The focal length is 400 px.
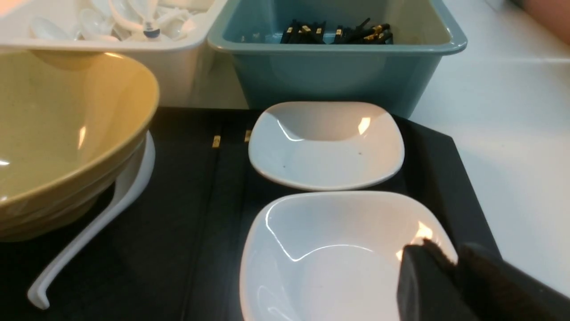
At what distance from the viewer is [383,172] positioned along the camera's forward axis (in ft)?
1.023

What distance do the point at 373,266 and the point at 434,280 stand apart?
188 mm

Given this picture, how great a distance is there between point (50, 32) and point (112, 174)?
0.256 meters

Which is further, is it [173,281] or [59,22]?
[59,22]

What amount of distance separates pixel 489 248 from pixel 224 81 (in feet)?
1.113

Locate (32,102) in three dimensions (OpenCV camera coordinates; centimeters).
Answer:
(-22.4, -5.6, 34.9)

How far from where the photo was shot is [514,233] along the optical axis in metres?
0.308

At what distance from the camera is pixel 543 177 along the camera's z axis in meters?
0.359

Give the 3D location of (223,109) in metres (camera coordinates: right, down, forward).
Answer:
(-0.072, -0.061, 0.418)

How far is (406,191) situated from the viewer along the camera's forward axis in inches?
13.03

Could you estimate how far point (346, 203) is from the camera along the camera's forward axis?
11.31 inches

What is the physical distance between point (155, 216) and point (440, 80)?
36.8 cm

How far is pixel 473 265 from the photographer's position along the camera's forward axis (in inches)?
3.89

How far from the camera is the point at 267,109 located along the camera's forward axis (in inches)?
14.81

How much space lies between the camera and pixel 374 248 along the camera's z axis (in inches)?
11.10

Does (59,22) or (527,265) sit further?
(59,22)

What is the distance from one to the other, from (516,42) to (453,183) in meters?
0.396

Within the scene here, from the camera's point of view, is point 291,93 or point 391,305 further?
point 291,93

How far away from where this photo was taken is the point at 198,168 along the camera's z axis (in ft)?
1.182

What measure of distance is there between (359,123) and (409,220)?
129 millimetres

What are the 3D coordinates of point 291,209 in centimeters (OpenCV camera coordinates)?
(-0.2, 2.9, 28.1)
